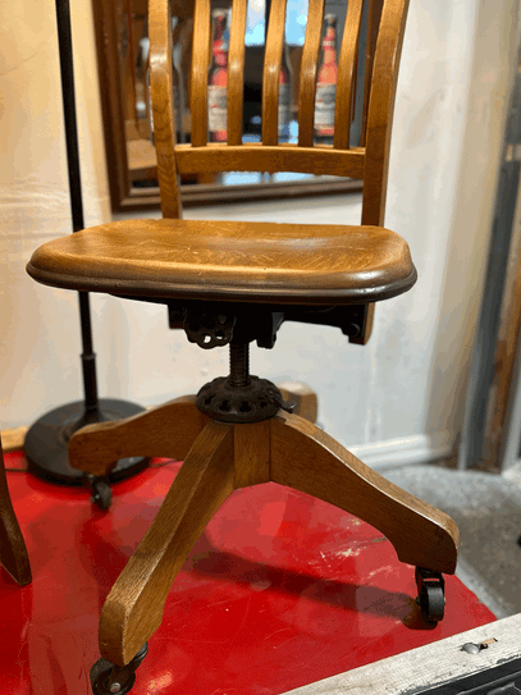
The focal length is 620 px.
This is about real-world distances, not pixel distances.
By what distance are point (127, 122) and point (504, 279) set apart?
1091 mm

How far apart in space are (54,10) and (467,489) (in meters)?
1.63

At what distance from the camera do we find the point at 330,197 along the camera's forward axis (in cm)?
158

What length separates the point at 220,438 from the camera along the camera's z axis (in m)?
0.89

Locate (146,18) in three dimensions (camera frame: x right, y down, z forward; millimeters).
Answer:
(-241, -695, 1298)

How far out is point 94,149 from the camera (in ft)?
4.43

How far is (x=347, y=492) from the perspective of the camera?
0.90 meters

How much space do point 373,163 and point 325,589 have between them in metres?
0.67

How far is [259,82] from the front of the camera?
1.42 metres

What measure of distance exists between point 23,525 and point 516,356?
1.37 metres

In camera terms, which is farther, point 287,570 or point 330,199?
point 330,199

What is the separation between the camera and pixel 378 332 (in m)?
1.76

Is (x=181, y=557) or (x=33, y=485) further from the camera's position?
(x=33, y=485)

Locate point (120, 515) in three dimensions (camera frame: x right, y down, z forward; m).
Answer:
(-0.26, 0.31, 1.15)

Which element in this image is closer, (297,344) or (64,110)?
(64,110)

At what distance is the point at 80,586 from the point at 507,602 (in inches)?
40.2

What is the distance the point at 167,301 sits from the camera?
0.78 metres

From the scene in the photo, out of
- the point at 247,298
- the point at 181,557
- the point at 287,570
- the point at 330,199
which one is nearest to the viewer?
the point at 247,298

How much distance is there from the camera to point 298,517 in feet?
3.78

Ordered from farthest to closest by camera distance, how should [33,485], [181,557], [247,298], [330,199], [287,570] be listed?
[330,199] → [33,485] → [287,570] → [181,557] → [247,298]

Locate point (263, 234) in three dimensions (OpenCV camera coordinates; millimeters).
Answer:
(4, -162, 893)

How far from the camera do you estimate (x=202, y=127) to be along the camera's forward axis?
1.12m

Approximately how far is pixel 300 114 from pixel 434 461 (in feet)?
4.22
